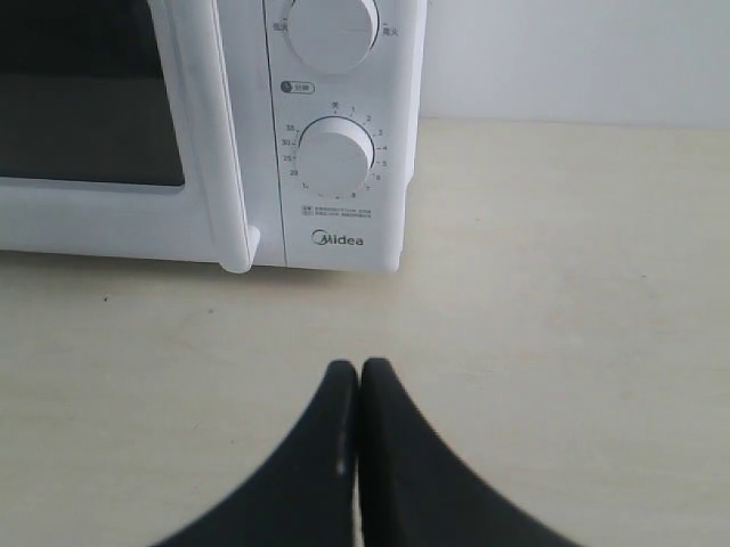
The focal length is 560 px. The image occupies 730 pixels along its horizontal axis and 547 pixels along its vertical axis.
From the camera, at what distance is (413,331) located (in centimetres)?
37.3

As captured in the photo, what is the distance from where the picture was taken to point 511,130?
63.3cm

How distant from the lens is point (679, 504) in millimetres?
277

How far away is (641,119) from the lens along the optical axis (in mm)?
638

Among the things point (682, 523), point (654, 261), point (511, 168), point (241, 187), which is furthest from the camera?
point (511, 168)

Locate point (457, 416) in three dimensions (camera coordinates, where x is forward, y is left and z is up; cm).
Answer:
(31.8, -5.3, -9.4)

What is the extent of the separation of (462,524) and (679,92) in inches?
26.59

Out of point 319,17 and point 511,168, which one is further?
point 511,168

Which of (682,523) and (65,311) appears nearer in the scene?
(682,523)

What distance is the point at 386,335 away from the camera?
1.213 feet

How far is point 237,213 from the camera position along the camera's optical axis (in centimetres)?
34.3

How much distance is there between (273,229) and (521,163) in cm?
30.2

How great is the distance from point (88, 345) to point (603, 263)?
0.371 metres

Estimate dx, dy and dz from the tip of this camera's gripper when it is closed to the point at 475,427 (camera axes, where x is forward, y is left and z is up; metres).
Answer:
(0.192, -0.062, -0.067)

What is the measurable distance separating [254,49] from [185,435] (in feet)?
0.699

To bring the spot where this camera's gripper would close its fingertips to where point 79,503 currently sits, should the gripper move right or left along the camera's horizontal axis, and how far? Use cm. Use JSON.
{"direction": "left", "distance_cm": 13.7}

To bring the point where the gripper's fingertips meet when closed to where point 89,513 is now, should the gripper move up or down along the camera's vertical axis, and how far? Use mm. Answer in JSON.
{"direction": "down", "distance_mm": 94}

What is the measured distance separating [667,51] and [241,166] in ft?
1.594

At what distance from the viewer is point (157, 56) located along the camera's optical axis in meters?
0.315

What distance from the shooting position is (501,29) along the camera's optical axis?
23.46 inches

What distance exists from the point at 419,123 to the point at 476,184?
148mm

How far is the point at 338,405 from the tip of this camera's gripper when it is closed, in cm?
2.7

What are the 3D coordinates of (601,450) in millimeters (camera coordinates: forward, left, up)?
(301, -127, -107)

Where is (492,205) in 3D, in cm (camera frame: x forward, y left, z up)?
(50.4, -11.6, 3.9)

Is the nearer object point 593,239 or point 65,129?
point 65,129

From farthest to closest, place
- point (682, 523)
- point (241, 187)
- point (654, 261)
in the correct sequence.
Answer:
1. point (654, 261)
2. point (241, 187)
3. point (682, 523)

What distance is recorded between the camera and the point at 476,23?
0.596 meters
